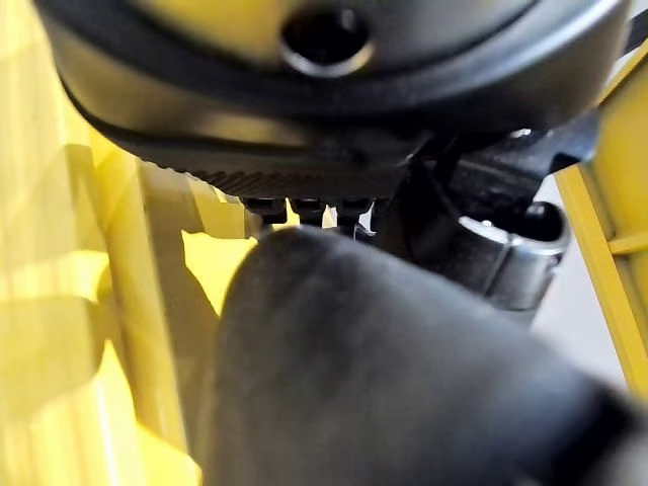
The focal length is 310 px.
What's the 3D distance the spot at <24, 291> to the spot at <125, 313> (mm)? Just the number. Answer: 23
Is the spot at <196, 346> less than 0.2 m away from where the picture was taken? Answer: Yes.
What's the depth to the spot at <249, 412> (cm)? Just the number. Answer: 7.0
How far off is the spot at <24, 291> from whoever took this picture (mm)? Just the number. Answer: 72
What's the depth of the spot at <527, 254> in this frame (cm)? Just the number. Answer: 6.1
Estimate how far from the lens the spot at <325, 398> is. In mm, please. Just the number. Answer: 62
